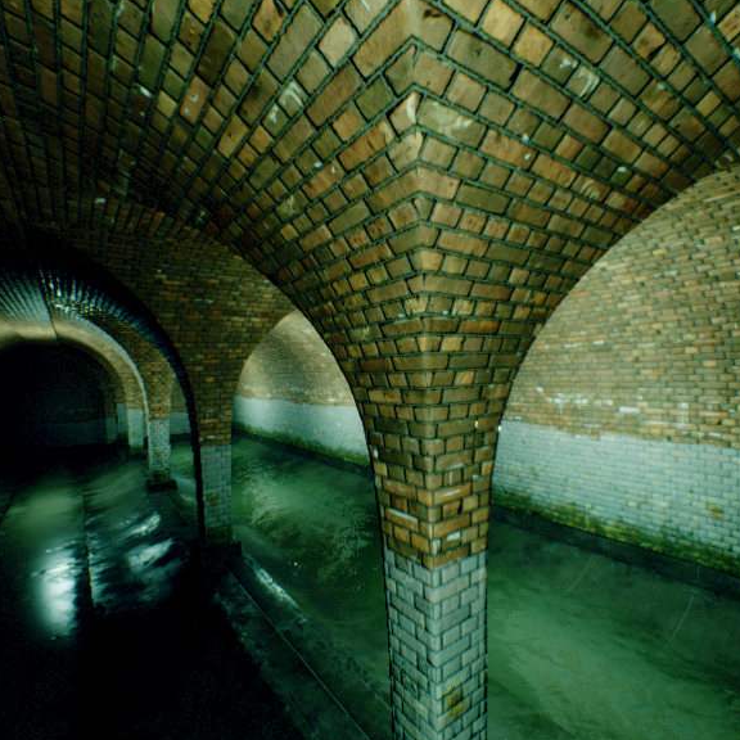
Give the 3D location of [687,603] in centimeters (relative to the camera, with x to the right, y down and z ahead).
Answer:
(398, 293, 511)

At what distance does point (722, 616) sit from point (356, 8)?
6.82m

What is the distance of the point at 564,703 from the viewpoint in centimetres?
403

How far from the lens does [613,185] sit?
79.7 inches

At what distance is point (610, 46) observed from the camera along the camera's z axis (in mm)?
1446

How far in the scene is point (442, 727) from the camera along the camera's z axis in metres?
2.26

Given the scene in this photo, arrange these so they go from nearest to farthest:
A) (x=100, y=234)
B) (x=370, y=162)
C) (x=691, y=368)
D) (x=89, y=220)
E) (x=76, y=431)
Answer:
(x=370, y=162)
(x=89, y=220)
(x=100, y=234)
(x=691, y=368)
(x=76, y=431)

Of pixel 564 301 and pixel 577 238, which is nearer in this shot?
pixel 577 238

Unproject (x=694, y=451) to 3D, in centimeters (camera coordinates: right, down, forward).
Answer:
(423, 108, 539)

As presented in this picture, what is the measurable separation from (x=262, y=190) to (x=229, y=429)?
16.8ft

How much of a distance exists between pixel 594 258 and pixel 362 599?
17.5ft

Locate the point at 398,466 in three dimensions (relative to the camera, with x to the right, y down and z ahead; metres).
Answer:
(0.17, 0.57, 2.37)

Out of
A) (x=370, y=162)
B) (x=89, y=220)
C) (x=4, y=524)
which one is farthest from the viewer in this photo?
(x=4, y=524)

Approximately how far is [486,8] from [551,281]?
137 cm

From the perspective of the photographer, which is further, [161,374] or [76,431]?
[76,431]

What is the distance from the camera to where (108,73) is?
70.9 inches

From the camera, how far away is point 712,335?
16.4ft

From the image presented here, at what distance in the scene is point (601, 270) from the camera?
17.2 ft

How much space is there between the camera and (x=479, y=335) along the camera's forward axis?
2142 mm

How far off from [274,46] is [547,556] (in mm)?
7287

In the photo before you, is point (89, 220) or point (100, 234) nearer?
point (89, 220)

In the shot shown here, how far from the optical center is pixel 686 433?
17.9 ft

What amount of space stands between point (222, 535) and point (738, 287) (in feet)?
24.6
